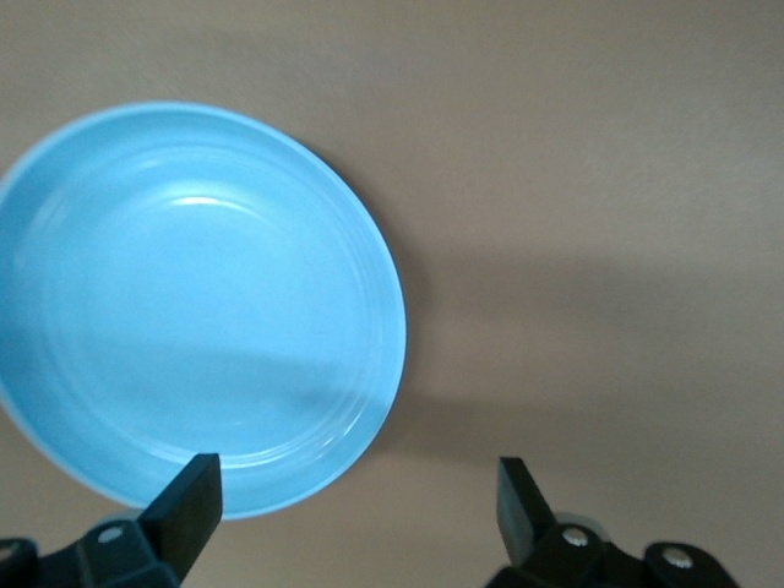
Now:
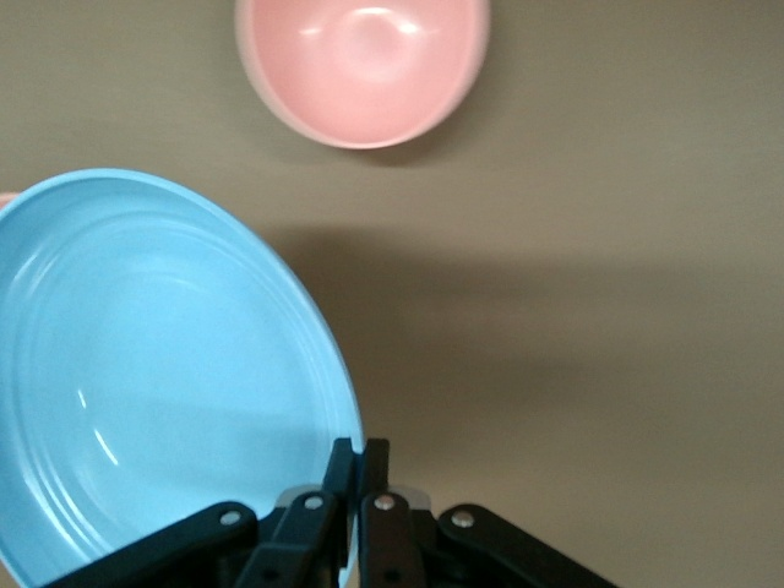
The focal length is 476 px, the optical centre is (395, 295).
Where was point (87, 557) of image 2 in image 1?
out of view
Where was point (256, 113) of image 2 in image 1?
out of view
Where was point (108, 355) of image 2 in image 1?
out of view
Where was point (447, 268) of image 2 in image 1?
out of view
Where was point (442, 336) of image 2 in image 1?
out of view
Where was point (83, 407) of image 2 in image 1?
out of view
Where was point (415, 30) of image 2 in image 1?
out of view
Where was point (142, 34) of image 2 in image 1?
out of view
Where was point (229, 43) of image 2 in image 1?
out of view
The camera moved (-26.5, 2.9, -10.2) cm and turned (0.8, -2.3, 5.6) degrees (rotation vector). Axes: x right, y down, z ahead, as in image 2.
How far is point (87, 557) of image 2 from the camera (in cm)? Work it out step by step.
Same point in image 1: out of view, so can't triangulate
Estimated depth ≈ 19.8 cm
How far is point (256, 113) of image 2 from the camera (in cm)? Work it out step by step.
Same point in image 1: out of view, so can't triangulate
Estimated depth ≈ 32.6 cm
